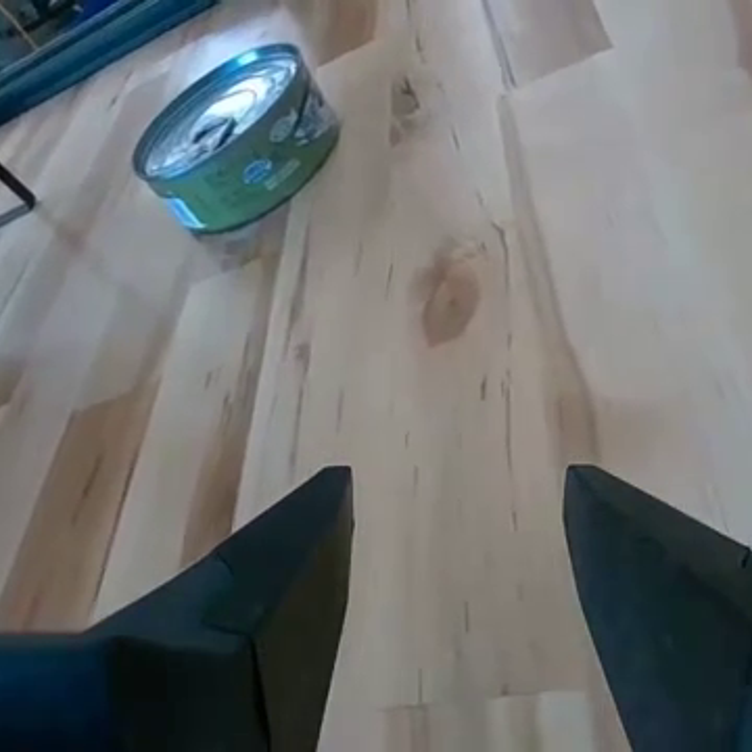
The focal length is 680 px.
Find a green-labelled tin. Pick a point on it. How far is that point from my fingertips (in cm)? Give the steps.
Where the fingertips would meet: at (468, 501), depth ≈ 11.0 cm
Green-labelled tin: at (235, 136), depth ≈ 25.7 cm
Ahead = object depth - fingertip depth = 25.7 - 11.0 = 14.7 cm
Right of the fingertips ≈ -7.5 cm
Down from the fingertips ≈ -11.3 cm
Straight-line distance = sqrt(ahead^2 + right^2 + down^2) = sqrt(14.7^2 + (-7.5)^2 + (-11.3)^2) = 20.0 cm
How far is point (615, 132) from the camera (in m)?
0.208
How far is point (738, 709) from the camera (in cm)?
6.1
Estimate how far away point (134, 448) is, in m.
0.222
